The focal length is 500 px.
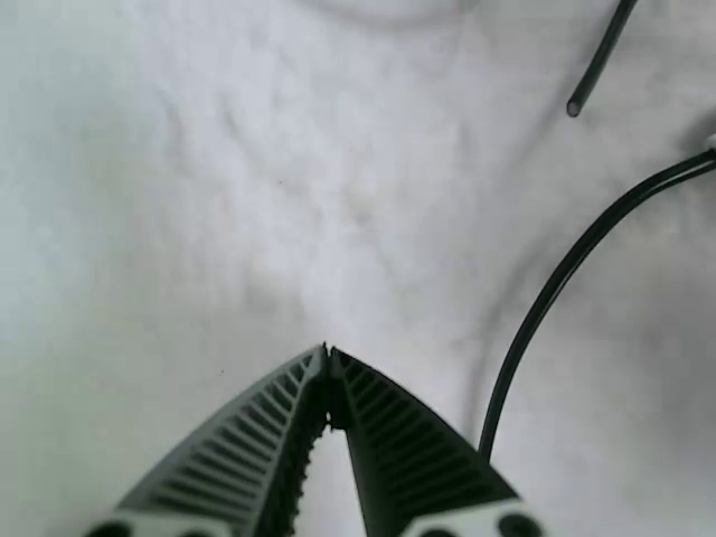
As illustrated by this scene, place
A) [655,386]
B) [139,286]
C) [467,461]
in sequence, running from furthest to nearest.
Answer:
[139,286], [655,386], [467,461]

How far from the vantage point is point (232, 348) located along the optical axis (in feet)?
0.544

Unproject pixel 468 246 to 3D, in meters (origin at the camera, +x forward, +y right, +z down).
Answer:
(0.151, 0.033, -0.007)

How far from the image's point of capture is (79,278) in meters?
0.178

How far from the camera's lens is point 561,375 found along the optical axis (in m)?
0.146

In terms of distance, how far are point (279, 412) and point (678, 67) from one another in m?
0.140

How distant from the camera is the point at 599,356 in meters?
0.144

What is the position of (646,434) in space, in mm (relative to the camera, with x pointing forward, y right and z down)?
(141, 80, 46)

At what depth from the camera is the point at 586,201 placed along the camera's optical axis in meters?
0.145

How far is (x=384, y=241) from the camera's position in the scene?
6.15 inches

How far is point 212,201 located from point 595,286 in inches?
4.79

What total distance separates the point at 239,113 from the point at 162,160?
0.103ft

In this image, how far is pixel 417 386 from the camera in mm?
154

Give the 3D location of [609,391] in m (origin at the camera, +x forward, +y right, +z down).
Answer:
(0.143, 0.071, 0.034)

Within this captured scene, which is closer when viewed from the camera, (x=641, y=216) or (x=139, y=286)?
(x=641, y=216)

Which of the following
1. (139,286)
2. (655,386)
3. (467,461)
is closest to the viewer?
(467,461)

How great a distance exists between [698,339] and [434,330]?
0.072 meters

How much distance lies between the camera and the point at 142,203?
0.173 meters

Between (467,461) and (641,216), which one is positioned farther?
(641,216)

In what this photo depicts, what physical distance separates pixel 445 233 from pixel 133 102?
4.55 inches

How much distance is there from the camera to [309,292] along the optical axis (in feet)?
0.528

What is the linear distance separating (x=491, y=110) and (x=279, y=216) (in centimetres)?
7.3

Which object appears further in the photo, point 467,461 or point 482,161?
point 482,161
